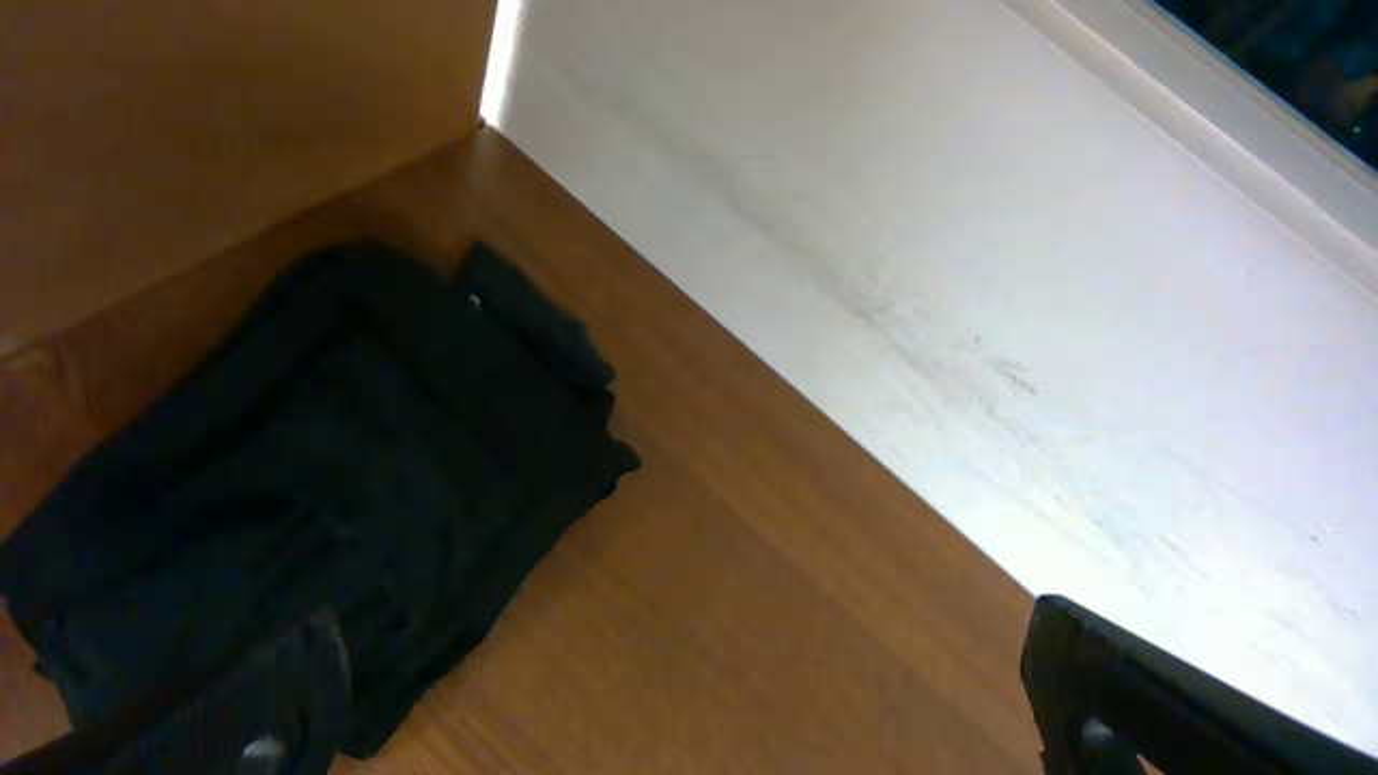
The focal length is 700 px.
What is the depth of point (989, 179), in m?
0.469
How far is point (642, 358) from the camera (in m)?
0.636
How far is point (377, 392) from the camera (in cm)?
44.4
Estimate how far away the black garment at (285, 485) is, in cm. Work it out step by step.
True size ~ 23.3 cm
Edge pixels: (179, 385), (464, 654)
Apparent size = sqrt((464 - 179)**2 + (654 - 385)**2) = 392 px
Depth = focal length * true size / apparent size = 700 * 23.3 / 392 = 41.6 cm
